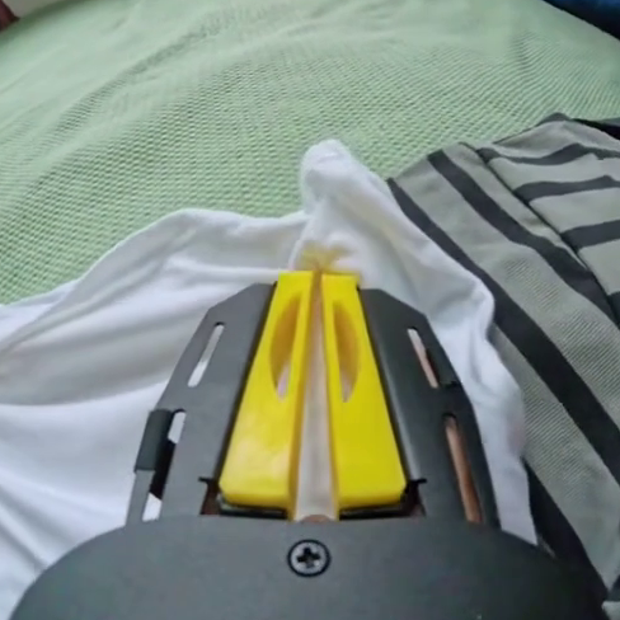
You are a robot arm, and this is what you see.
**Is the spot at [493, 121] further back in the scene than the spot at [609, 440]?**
Yes

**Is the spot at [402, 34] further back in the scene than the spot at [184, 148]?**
Yes

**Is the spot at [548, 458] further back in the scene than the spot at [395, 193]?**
No

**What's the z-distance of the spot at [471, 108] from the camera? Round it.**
27 cm

